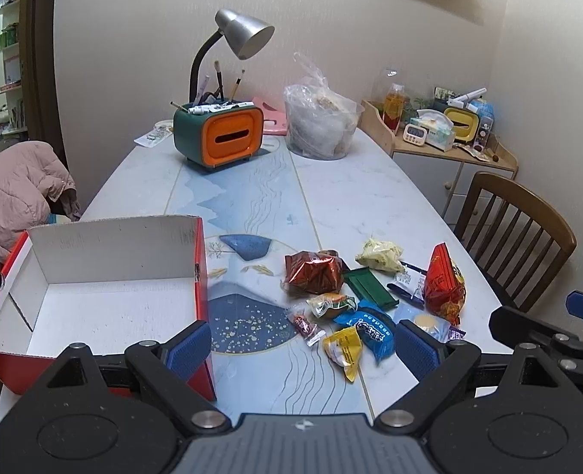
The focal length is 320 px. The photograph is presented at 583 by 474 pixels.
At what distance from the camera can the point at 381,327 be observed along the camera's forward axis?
381 mm

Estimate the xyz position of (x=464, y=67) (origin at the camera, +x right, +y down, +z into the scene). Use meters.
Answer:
(0.731, -0.737, 1.091)

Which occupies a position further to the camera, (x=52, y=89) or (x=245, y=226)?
(x=52, y=89)

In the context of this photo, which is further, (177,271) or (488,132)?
(488,132)

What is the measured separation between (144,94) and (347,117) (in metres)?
0.77

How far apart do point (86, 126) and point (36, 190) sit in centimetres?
41.2

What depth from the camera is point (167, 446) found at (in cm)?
4.8

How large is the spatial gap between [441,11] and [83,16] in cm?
138.4

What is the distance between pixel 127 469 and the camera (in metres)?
0.04

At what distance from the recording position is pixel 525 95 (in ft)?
3.09

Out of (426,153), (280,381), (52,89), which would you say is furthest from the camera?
(52,89)

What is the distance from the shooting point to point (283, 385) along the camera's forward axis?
1.121ft

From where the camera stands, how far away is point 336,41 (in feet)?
3.35

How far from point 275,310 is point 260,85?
94.3 centimetres

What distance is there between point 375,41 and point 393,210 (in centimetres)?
76.8

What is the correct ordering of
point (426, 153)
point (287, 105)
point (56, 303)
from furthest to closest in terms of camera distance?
point (426, 153) → point (287, 105) → point (56, 303)

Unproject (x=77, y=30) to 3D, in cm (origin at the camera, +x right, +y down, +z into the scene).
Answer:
(-81.4, -78.6, 82.2)

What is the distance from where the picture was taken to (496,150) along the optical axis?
3.654 feet

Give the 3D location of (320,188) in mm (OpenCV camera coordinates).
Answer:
(66, -110, 726)

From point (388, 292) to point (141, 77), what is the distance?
3.654 ft

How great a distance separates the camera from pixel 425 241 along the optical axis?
0.60 metres

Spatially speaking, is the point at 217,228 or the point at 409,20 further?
the point at 409,20

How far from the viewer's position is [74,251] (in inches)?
15.35
